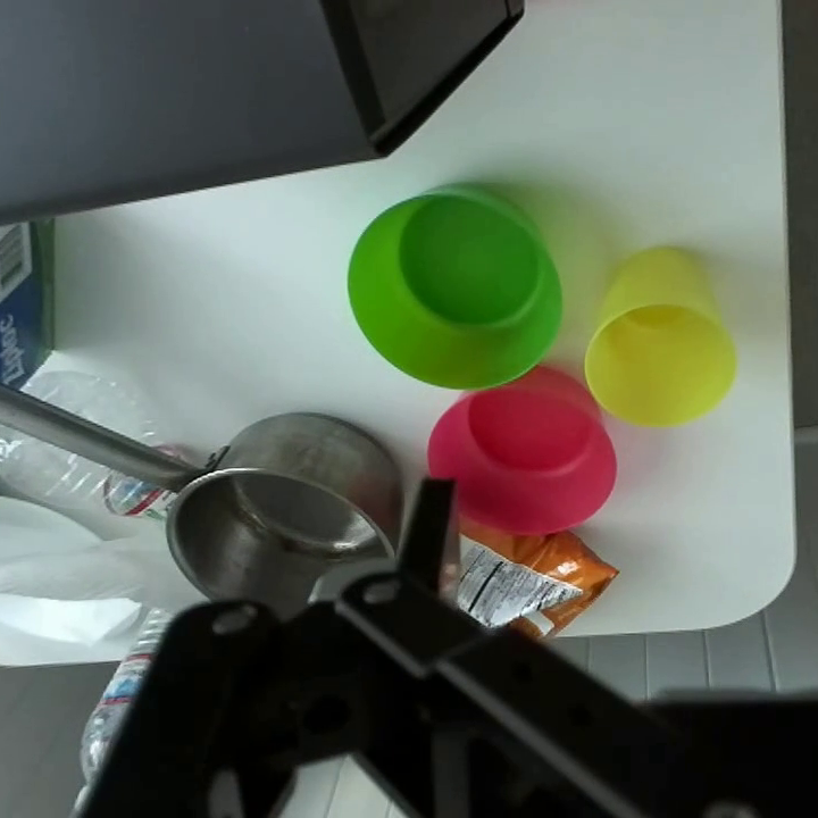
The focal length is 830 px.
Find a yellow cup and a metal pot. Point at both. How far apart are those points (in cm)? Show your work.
Yellow cup: at (660, 365), depth ≈ 48.4 cm
Metal pot: at (286, 512), depth ≈ 61.9 cm
Offset in the image plane ≈ 27.5 cm
Depth offset = 61.9 − 48.4 = 13.5 cm
Total distance = √(offset in the image plane² + depth offset²) = √(27.5² + 13.5²) = 30.6 cm
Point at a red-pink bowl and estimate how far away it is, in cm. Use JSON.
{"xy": [524, 452], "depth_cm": 56.2}
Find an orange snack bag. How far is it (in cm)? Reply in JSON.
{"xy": [528, 577], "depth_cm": 57.8}
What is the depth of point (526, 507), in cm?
54.8
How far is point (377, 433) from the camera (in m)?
0.57
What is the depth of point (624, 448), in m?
0.56
